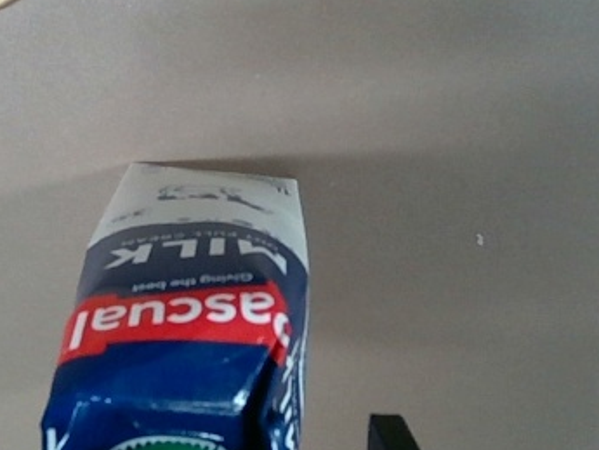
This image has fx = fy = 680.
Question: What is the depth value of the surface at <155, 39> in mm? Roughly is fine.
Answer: 276 millimetres

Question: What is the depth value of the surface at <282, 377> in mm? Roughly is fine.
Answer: 134 millimetres

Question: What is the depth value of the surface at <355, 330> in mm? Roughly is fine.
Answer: 327 millimetres

